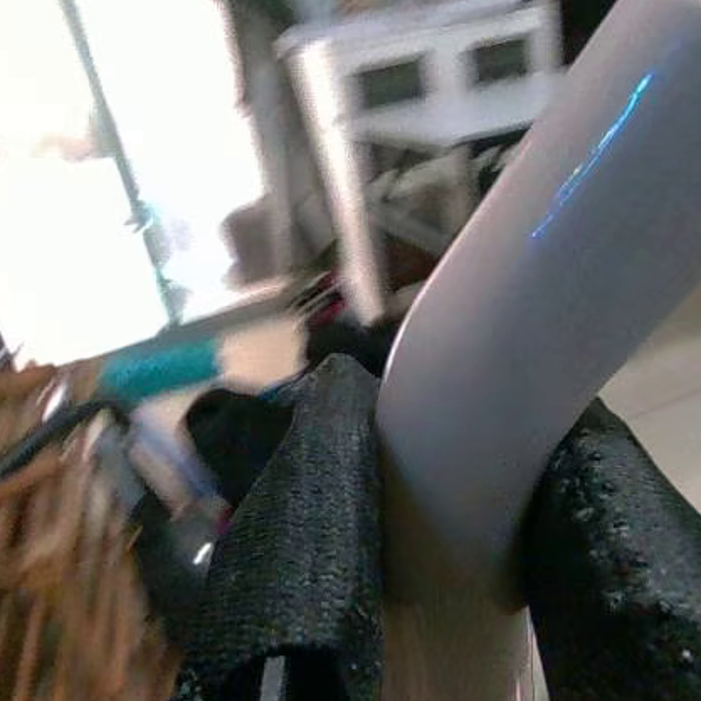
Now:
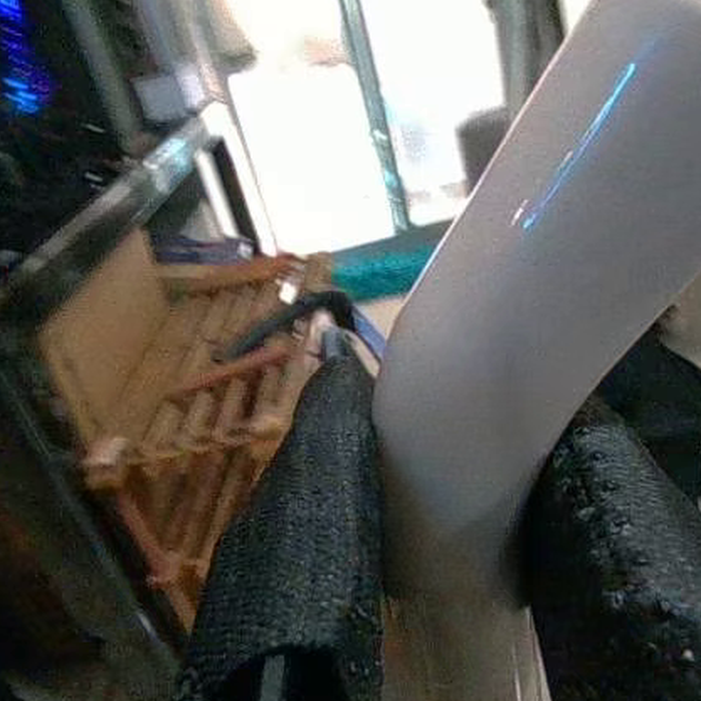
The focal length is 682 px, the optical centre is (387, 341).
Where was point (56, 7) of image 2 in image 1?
out of view
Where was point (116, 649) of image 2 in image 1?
out of view
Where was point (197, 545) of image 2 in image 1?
out of view
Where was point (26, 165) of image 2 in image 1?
out of view
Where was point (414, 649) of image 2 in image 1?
on the gripper
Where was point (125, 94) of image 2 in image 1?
out of view
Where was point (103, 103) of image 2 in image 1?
out of view
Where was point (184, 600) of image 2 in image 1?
out of view
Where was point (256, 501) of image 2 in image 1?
on the gripper
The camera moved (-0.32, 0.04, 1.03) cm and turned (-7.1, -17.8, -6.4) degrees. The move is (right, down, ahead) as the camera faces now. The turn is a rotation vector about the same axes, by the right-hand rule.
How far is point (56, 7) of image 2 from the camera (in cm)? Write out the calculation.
Same point in image 1: out of view, so can't triangulate
Estimated depth ~ 101.7 cm
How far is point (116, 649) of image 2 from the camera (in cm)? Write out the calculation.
Same point in image 1: out of view, so can't triangulate
Estimated depth ~ 89.8 cm
